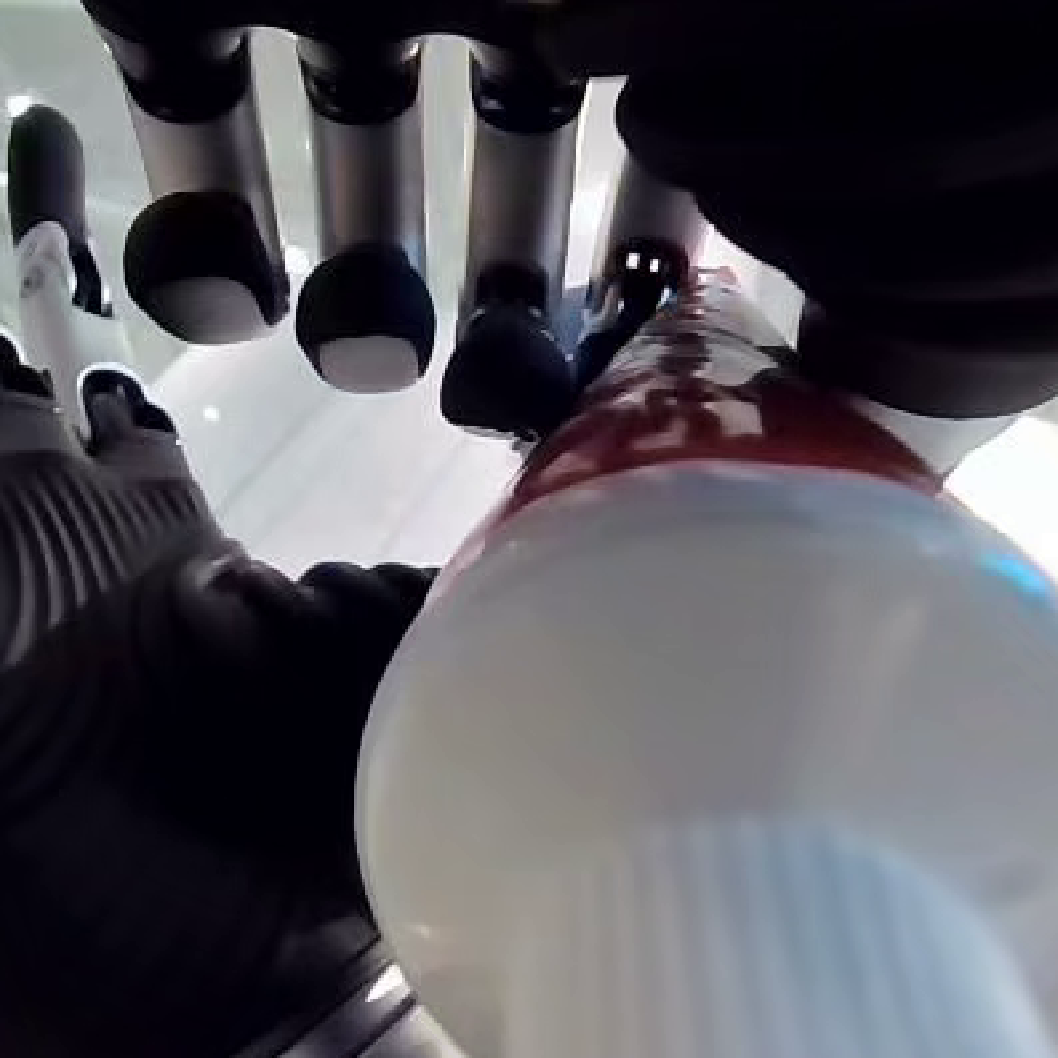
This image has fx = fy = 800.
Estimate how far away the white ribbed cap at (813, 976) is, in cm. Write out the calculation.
Physical size: about 2.8 cm
Edges: (507, 976), (1019, 976)
Apparent size = 1019 - 507 = 512 px
Depth = focal length * physical size / apparent size = 800 * 2.8 / 512 = 4.4 cm
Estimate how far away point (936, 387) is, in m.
0.077
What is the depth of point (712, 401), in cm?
6.7
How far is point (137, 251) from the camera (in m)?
0.112
